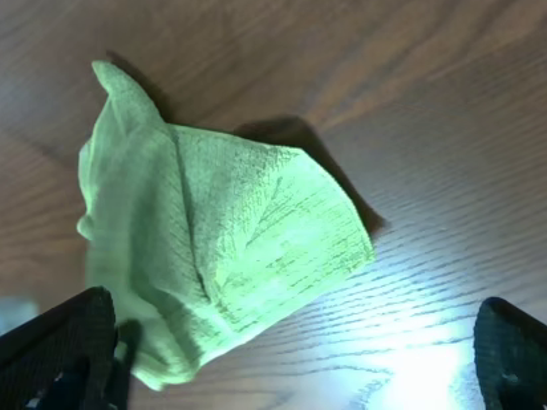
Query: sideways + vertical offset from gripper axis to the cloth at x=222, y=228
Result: Left: 53 mm and down: 97 mm.
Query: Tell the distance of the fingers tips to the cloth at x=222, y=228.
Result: 223 mm.
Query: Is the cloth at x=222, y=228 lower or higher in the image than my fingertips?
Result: Higher.
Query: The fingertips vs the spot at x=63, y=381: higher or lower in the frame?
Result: Higher.
